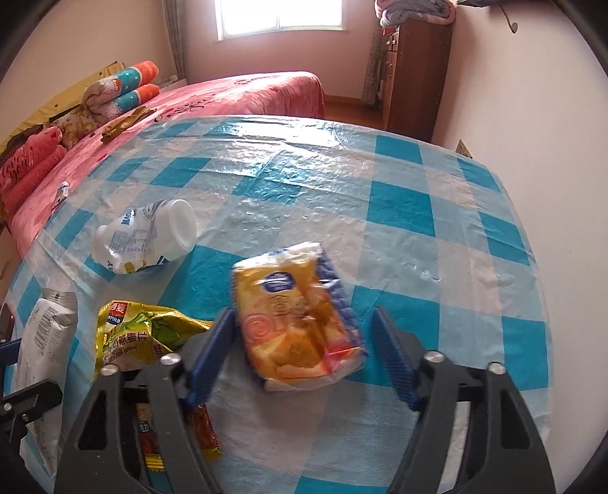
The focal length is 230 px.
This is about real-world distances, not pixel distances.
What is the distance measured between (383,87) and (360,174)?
6.975 feet

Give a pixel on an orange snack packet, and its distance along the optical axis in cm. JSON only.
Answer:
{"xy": [301, 323], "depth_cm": 10.7}

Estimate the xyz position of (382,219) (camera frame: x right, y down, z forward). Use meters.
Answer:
(0.058, -0.025, 0.171)

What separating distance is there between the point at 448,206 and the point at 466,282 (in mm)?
82

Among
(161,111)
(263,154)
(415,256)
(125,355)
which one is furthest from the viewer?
(161,111)

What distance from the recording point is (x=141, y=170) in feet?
0.754

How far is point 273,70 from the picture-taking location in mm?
1986

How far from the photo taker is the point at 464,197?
0.195 m

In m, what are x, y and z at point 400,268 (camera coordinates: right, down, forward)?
(0.061, 0.011, 0.144)

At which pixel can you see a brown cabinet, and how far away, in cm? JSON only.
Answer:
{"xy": [414, 72], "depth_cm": 94.4}

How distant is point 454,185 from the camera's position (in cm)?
20.7

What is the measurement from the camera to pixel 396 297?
13.1cm

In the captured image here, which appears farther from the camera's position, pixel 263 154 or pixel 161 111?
pixel 161 111

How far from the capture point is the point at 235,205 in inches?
7.11

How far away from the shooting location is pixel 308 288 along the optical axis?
118 millimetres

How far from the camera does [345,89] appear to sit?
201.8 cm

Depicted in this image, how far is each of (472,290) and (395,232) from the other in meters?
0.073

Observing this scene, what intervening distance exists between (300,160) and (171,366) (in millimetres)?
209

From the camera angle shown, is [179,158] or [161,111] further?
[161,111]
